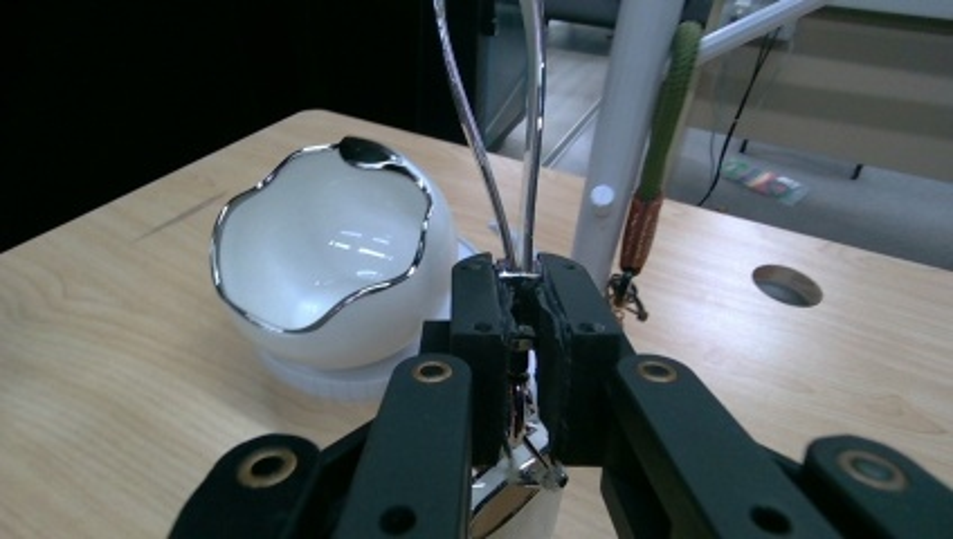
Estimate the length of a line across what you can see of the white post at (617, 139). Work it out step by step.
True size ≈ 1.9 cm
Endpoints: (594, 133), (644, 146)
Size in pixels = sqrt((644 - 594)^2 + (146 - 133)^2) = 52 px
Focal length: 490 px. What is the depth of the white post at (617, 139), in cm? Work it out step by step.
Depth = focal length * true size / size in pixels = 490 * 1.9 / 52 = 17.9 cm
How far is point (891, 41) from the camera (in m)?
1.099
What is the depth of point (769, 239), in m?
0.422
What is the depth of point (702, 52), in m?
0.164
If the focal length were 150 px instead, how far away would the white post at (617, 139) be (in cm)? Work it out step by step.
Depth = focal length * true size / size in pixels = 150 * 1.9 / 52 = 5.5 cm
